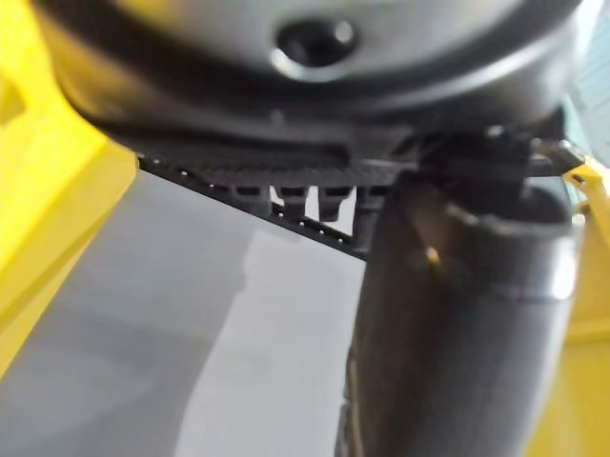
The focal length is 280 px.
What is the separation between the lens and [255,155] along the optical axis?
2.32 inches

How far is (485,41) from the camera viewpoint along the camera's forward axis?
42 millimetres

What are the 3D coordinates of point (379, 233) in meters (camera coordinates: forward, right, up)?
(0.062, 0.014, 0.002)

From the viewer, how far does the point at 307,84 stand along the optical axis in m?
0.048

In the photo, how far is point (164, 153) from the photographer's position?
60 millimetres

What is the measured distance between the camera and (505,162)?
51 millimetres

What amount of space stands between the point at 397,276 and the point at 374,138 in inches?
1.05

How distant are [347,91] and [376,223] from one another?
2.8 centimetres

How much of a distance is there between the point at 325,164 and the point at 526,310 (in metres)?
0.044

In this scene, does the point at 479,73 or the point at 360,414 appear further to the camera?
the point at 360,414

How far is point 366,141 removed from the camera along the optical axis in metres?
0.054

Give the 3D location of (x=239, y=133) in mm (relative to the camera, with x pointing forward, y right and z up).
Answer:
(54, -15, 21)

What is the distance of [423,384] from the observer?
5.1 cm

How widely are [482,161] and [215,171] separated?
0.056m

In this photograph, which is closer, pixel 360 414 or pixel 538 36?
pixel 538 36

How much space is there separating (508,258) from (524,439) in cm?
3.4

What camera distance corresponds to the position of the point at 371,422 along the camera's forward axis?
2.46 inches

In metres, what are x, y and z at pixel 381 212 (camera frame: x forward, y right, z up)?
(0.062, 0.014, 0.007)

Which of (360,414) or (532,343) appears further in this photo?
(360,414)

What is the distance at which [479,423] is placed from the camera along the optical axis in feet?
0.158

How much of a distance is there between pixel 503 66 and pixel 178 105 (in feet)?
0.176
